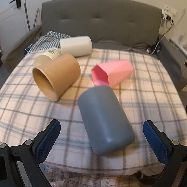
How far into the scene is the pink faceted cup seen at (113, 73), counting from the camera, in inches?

~8.5 inches.

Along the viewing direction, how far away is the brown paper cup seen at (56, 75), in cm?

~18.1 centimetres.

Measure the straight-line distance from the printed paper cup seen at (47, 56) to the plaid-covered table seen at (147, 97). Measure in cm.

~28.0 centimetres.

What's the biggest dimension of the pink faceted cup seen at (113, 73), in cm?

~10.7 centimetres.

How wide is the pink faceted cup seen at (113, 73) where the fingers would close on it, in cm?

~5.7 centimetres.

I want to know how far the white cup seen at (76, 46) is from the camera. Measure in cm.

~29.8 centimetres.

